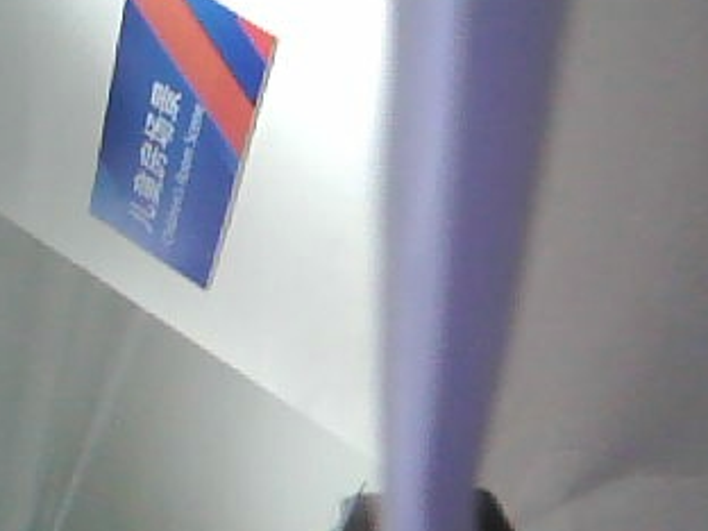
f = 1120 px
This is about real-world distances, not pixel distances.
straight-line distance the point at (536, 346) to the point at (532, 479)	34 millimeters
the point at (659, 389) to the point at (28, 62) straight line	2013 millimeters
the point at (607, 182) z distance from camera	220 millimeters
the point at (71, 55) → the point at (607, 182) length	1931 millimeters
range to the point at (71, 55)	2036 millimeters
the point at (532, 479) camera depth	256 millimeters
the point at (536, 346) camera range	244 millimeters
